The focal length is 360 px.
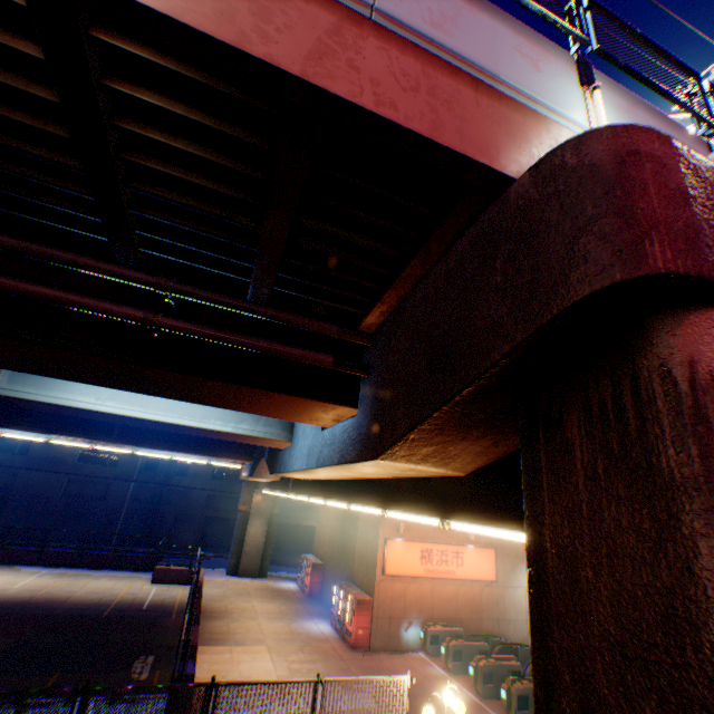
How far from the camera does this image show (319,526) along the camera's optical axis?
2761 cm

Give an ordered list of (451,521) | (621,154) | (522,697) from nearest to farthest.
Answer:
(621,154) < (451,521) < (522,697)

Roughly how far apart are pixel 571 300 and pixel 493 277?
0.90 m

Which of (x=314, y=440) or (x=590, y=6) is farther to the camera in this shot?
(x=314, y=440)

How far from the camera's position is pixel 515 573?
2016 centimetres

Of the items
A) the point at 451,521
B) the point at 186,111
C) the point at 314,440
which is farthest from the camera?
the point at 314,440

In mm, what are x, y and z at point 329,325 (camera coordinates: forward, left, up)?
(5582, 427, 497)

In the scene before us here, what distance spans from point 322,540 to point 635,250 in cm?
2802

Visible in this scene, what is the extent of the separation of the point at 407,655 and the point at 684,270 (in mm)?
20012

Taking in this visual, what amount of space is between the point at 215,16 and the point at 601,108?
13.2ft

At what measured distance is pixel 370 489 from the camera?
802 centimetres

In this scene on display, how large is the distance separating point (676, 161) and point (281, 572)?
35256 mm

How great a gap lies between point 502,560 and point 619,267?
22.5 meters

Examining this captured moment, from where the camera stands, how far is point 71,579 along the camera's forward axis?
21.3m

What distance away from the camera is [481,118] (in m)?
3.34

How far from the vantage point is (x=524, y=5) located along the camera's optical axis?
13.4 feet

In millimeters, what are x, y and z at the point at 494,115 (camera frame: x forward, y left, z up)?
(3438, -1327, 2326)

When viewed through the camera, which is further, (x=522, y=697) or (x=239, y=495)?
(x=239, y=495)

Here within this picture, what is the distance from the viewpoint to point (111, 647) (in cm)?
1371

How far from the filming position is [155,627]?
16.0 meters

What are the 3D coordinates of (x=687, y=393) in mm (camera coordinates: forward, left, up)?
(2119, -1964, -215)

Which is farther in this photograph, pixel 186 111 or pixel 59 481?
pixel 59 481

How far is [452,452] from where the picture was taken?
14.6 feet
